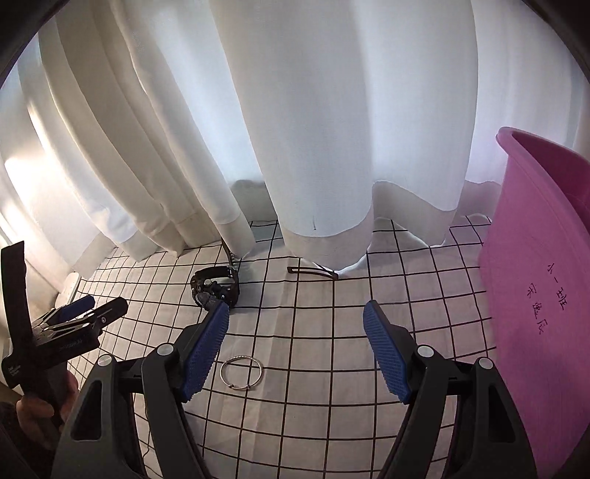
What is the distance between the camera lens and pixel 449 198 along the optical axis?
0.207 metres

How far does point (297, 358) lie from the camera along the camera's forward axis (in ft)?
0.754

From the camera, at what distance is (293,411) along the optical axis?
19.2 centimetres

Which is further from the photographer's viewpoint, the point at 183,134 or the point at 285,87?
the point at 183,134

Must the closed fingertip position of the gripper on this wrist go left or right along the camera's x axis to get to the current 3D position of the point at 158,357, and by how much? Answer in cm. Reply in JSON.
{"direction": "left", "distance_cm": 5.1}

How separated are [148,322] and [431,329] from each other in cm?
40.5

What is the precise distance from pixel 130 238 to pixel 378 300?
446 mm

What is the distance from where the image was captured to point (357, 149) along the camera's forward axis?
16.7cm

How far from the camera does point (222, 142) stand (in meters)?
0.272

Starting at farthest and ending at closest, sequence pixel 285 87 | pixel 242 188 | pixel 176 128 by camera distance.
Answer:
pixel 242 188 → pixel 176 128 → pixel 285 87

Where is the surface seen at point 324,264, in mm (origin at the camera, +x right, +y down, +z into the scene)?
(35, 16, 275)

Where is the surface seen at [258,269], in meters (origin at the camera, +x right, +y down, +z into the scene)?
(-0.054, 0.025, 0.319)

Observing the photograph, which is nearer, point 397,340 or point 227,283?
point 397,340

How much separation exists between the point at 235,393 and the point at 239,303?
4.70 inches

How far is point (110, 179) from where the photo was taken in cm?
24.5

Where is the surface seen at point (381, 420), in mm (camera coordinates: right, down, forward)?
(84, 167, 166)

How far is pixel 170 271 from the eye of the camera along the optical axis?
1.185 feet

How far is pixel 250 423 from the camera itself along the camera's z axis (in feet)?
0.615

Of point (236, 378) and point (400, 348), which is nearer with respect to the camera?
point (400, 348)

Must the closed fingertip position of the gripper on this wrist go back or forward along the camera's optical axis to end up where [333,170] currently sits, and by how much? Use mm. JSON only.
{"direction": "forward", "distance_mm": 47}

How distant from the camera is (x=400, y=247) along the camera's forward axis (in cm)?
29.0

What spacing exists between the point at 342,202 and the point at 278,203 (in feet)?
0.221

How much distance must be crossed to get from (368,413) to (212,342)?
0.184 m

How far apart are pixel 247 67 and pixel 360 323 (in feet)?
0.872

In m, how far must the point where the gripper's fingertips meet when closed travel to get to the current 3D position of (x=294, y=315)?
0.140

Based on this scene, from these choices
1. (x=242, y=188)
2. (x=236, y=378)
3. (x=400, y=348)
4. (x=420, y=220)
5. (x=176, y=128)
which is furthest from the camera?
(x=242, y=188)

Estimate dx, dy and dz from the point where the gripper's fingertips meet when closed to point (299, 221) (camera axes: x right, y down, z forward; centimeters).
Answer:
(0.2, -6.7, 10.3)
